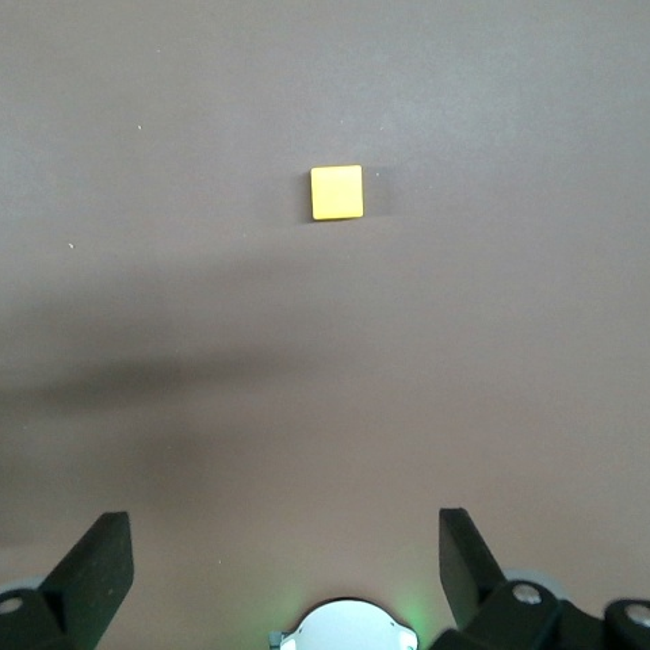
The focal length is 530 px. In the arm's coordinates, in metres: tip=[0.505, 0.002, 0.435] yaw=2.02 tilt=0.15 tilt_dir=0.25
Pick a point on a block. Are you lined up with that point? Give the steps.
Block: at (336, 186)
Where the gripper would land: (318, 279)
Error right in the image ≈ 0.020 m
Error up in the image ≈ 0.099 m
Image right, in the arm's axes = (cos(yaw), sin(yaw)) = (cos(2.02), sin(2.02)) = (-0.434, 0.901)
Image up, in the arm's axes = (-sin(yaw), cos(yaw)) = (-0.901, -0.434)
Move = error right × image right + error up × image up = 0.020 × (-0.434, 0.901) + 0.099 × (-0.901, -0.434) = (-0.098, -0.025) m
Goal = tip + move = (0.505, 0.002) + (-0.098, -0.025) = (0.407, -0.023) m
Length of the move = √((-0.098)² + (-0.025)²) = 0.101 m
Lined up (within 0.02 m)? 0.101 ≥ 0.02, so no
